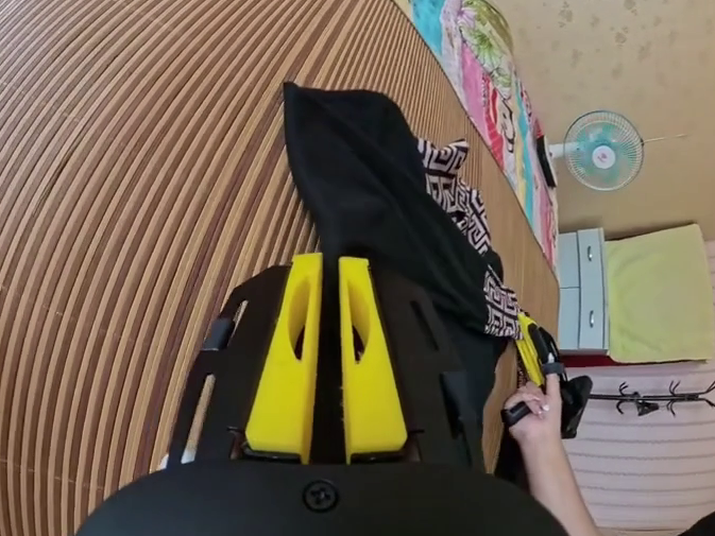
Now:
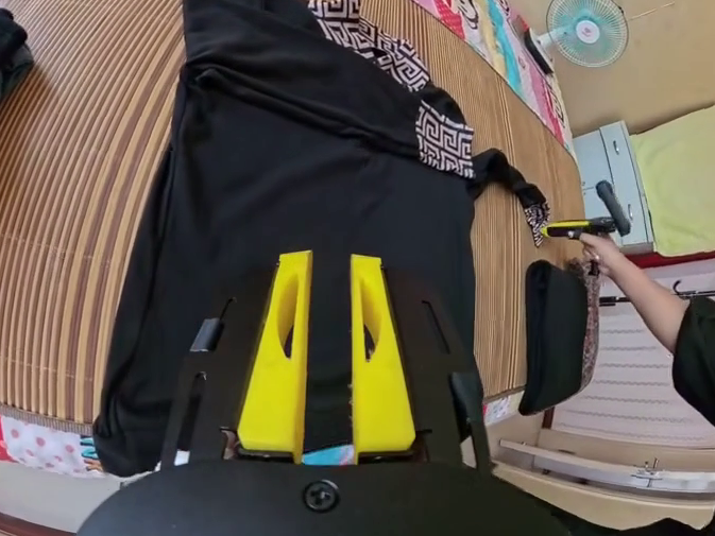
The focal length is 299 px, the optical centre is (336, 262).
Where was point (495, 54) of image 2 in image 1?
[520, 181]
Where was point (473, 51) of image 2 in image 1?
[507, 183]
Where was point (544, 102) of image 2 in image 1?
[545, 224]
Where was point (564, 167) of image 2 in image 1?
[550, 293]
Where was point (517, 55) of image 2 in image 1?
[533, 174]
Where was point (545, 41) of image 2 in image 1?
[556, 153]
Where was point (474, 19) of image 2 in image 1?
[511, 139]
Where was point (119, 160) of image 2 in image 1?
hidden
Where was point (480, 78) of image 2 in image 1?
[512, 220]
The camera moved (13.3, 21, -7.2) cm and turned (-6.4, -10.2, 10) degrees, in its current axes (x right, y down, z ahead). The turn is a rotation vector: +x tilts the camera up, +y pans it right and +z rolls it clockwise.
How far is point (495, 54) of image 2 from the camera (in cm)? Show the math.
Same point in image 1: (520, 181)
Lens distortion: too large to triangulate
Depth by eye ≈ 70.0 cm
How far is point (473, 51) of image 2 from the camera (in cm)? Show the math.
Same point in image 1: (507, 183)
Lens distortion: too large to triangulate
Depth by eye ≈ 61.5 cm
